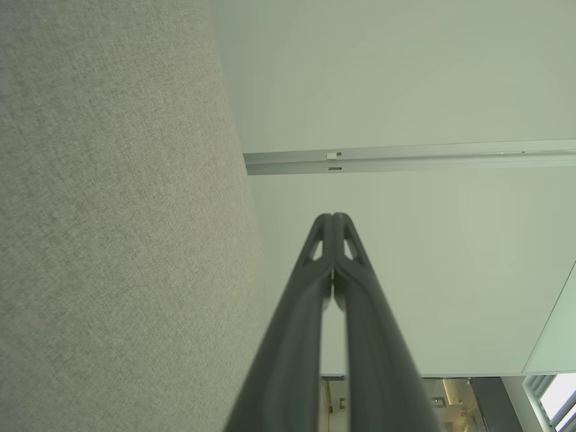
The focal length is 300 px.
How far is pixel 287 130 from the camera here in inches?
25.52

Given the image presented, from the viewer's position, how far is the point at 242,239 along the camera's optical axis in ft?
1.287

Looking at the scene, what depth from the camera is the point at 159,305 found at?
22.7cm

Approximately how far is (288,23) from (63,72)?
0.466m

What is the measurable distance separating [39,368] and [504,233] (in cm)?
87.0

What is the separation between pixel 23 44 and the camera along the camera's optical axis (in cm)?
13.6

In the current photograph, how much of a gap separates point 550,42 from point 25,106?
70.9 cm

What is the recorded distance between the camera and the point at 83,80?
167mm

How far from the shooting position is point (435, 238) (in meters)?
0.745

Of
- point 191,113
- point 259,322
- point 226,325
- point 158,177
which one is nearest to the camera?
point 158,177

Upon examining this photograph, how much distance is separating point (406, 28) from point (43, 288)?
592 millimetres

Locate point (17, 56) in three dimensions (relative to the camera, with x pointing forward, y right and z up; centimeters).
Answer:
(13.4, -11.9, 7.0)

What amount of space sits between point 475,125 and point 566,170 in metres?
0.262

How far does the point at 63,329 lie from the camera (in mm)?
157

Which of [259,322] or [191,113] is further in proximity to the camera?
[259,322]

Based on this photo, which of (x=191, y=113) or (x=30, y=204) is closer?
(x=30, y=204)

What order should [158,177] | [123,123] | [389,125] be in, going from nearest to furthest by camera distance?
[123,123] < [158,177] < [389,125]

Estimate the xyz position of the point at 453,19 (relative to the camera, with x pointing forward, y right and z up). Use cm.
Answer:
(45.9, 28.5, 34.1)

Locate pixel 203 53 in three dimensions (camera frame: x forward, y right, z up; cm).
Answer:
(29.8, -8.5, 16.3)

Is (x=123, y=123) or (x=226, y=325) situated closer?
(x=123, y=123)

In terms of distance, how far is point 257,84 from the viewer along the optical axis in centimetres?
60.9

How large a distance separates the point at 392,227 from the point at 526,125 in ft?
1.228

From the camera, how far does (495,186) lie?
62.6 centimetres
